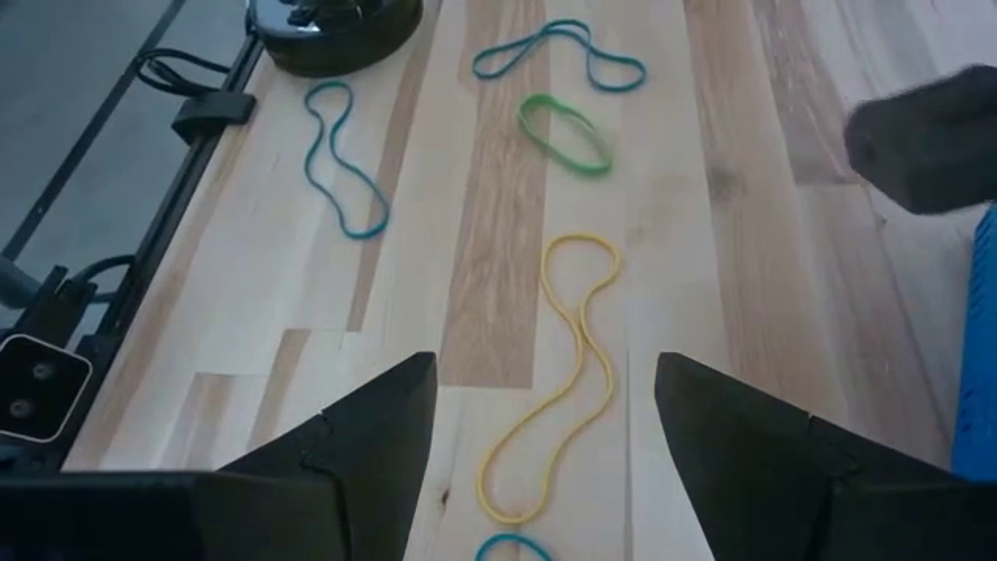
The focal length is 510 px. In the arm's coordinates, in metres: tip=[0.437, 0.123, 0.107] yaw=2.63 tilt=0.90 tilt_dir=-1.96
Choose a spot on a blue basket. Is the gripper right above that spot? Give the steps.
Blue basket: pixel (974, 449)
Going straight down, the gripper lands at: (567, 473)
Offset right in the picture ~ 0.141 m
Offset up in the picture ~ 0.001 m
Picture right, in the arm's axes = (cos(yaw), sin(yaw)) = (cos(2.63), sin(2.63)) = (-0.872, 0.490)
Picture up, in the arm's axes = (-sin(yaw), cos(yaw)) = (-0.490, -0.872)
Move = offset right * picture right + offset up * picture up = 0.141 * (-0.872, 0.490) + 0.001 * (-0.490, -0.872) = (-0.123, 0.068) m
Target = tip + move = (0.437, 0.123) + (-0.123, 0.068) = (0.314, 0.191) m
Length of the move = sqrt((-0.123)**2 + 0.068**2) = 0.141 m
Lined up (within 0.02 m)? 0.141 >= 0.02, so no
